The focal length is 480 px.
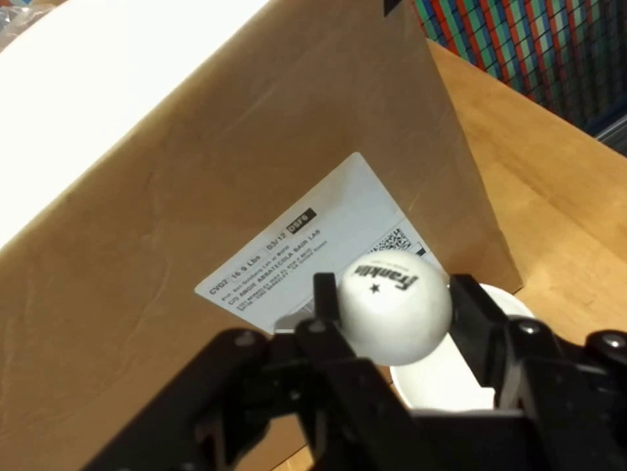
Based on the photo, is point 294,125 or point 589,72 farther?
point 589,72

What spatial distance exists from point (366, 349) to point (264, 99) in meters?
0.097

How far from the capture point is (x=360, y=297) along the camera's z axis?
156 millimetres

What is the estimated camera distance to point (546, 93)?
3.537ft

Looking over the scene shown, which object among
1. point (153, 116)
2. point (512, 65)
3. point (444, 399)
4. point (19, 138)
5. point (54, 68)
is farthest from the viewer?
point (512, 65)

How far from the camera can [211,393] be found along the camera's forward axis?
98mm

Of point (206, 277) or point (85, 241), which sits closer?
point (85, 241)

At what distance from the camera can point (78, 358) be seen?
8.82 inches

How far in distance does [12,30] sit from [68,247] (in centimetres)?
24.4

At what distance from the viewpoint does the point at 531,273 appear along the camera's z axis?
1.266ft

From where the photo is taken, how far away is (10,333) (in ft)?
0.649

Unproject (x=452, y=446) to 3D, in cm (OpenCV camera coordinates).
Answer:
(2.5, 3.8, 8.7)

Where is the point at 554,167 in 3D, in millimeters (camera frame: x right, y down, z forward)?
(209, -59, 419)

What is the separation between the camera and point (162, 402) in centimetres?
9.6

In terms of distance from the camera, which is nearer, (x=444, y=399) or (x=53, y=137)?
(x=53, y=137)

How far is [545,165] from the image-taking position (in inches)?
16.68

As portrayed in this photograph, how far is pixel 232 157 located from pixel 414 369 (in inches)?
7.64

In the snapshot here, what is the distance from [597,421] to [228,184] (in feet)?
0.488

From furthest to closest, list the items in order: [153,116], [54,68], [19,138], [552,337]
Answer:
1. [54,68]
2. [19,138]
3. [153,116]
4. [552,337]

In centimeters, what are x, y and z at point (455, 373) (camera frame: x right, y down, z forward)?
(9.6, 9.4, 32.5)

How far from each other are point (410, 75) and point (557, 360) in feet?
0.441

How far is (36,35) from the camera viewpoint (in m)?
0.294

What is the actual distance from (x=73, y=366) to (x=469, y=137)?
40.3cm
